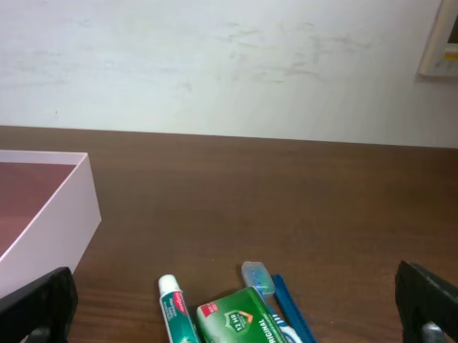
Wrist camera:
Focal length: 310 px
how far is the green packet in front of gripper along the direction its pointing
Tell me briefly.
10.0 cm along the approach axis.
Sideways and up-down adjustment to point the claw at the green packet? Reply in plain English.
0.7 cm to the right and 13.4 cm down in the gripper's own frame.
